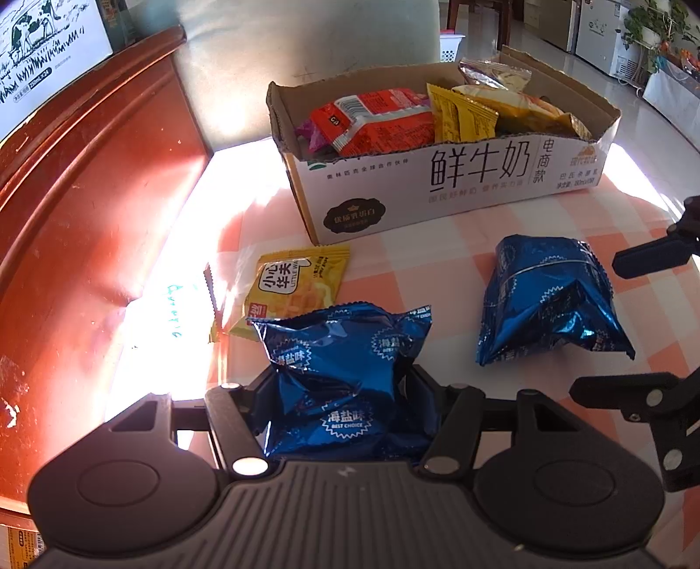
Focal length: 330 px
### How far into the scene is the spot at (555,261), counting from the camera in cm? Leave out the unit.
13.4

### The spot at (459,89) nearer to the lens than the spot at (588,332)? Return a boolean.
False

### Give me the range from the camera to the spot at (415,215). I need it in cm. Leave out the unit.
22.8

